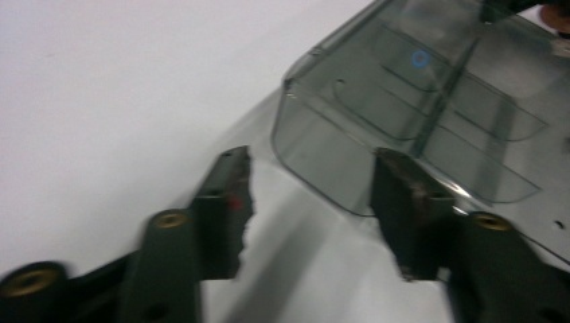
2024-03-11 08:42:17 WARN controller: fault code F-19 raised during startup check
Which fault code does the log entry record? The log entry records fault code F-19.
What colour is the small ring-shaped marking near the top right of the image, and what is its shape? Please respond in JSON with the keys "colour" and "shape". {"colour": "blue", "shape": "circle"}
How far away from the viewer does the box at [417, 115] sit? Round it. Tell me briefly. Roughly 8 in from the viewpoint.
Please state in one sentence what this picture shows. The picture shows the dark jaws of a gripper in front of a transparent plastic object resting on a pale surface.
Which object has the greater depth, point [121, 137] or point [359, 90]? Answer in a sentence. Point [359, 90] is deeper.
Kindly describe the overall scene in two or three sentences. A clear, container-like plastic item with curved internal panels lies on a plain whitish surface. Two black gripper fingers with brass-coloured fasteners extend into view from the lower part of the frame, appearing somewhat blurred. Further dark parts are partly visible at the upper right corner.
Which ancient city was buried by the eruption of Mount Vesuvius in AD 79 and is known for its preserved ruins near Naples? Pompeii
